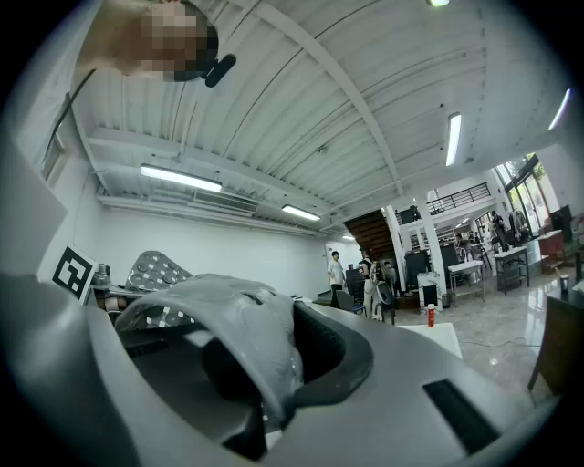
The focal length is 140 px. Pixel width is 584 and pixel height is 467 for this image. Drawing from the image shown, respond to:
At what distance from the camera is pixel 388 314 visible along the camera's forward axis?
233.6cm

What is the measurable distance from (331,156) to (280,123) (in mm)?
882

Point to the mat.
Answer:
(238, 347)

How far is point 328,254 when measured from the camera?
5.203 meters

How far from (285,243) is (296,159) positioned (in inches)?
102.44

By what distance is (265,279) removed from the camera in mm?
3311

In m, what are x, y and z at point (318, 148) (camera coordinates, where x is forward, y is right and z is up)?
(1.649, 0.340, 1.148)

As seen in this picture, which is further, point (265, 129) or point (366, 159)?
point (366, 159)

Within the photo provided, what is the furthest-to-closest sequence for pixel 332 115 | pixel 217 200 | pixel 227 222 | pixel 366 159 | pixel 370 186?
pixel 227 222 > pixel 370 186 > pixel 217 200 > pixel 366 159 > pixel 332 115

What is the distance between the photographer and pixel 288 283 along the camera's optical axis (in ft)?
12.330

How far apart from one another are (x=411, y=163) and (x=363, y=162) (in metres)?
1.021

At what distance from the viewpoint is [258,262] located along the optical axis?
3307 mm

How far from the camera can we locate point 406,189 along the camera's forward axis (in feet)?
8.410

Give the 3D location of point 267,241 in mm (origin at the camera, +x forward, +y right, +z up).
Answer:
(3647, -663, -194)

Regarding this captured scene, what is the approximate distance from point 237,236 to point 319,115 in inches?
111.22

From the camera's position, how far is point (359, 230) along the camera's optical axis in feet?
13.994

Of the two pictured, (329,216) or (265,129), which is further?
(329,216)

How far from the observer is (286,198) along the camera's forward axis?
2.809m
